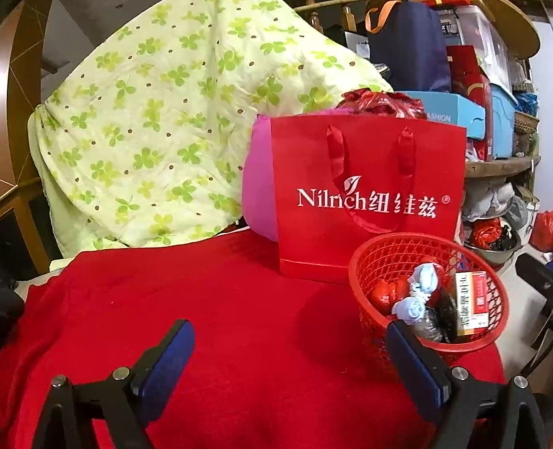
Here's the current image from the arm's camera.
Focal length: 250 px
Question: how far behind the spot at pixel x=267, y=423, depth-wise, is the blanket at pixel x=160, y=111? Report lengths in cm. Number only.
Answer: 66.4

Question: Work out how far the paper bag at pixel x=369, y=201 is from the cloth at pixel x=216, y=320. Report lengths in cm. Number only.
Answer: 35.9

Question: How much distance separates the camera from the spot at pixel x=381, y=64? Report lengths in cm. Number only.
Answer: 61.5

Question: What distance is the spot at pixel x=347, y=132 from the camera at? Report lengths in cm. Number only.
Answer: 38.3

